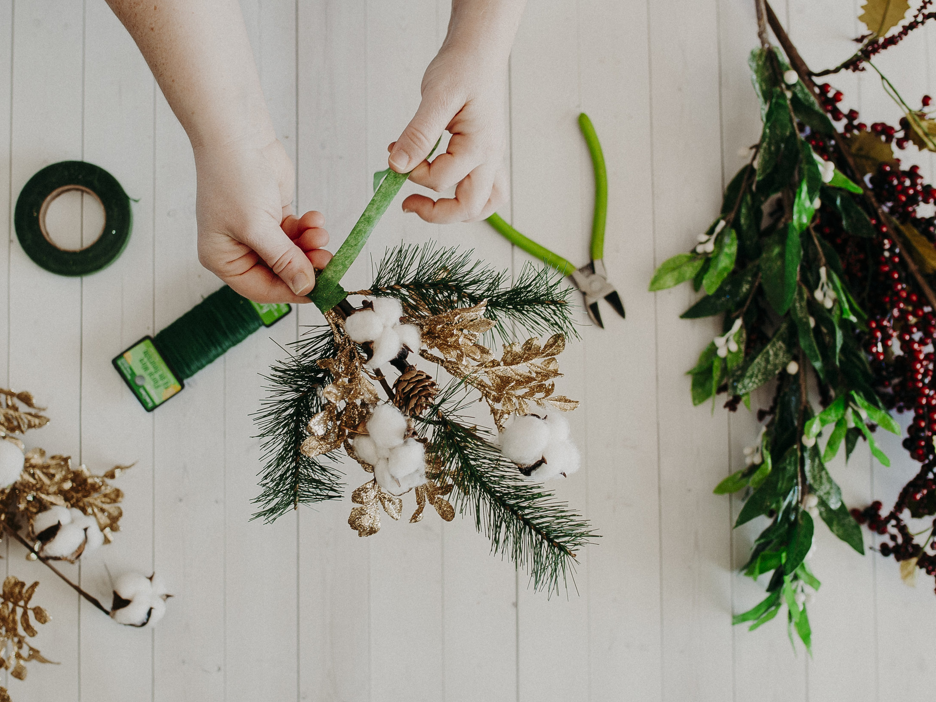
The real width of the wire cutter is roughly 8.0 centimetres.
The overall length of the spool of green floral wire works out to 12.6 centimetres.
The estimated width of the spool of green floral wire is 3.8 centimetres.
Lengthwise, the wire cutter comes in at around 15.1 centimetres.
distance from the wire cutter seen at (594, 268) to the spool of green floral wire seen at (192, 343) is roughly 29.2 centimetres
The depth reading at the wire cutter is 52.4 centimetres.
